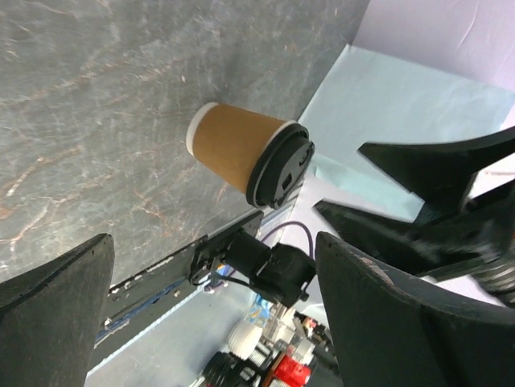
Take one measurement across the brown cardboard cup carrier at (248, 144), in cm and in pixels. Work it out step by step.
Physical span ≈ 7.2 cm
Endpoints: (223, 178), (270, 117)
Span in the image = √((270 − 223)² + (178 − 117)²) = 77 px
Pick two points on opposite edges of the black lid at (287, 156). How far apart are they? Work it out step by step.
Physical span ≈ 8.5 cm
Endpoints: (255, 205), (306, 129)
Span in the image = √((306 − 255)² + (205 − 129)²) = 92 px
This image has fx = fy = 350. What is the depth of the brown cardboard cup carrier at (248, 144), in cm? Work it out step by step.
Distance from the camera = focal length × physical span ÷ span in the image = 350 × 7.2 ÷ 77 = 32.7 cm
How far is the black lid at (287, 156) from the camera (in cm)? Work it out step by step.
Distance from the camera = focal length × physical span ÷ span in the image = 350 × 8.5 ÷ 92 = 32.3 cm
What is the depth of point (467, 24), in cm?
57.9
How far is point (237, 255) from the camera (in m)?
0.560
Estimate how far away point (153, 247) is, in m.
0.406
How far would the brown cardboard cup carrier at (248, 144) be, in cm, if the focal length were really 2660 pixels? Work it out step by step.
Distance from the camera = focal length × physical span ÷ span in the image = 2660 × 7.2 ÷ 77 = 248.7 cm
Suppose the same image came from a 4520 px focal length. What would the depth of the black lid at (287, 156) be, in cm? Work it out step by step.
Distance from the camera = focal length × physical span ÷ span in the image = 4520 × 8.5 ÷ 92 = 417.6 cm
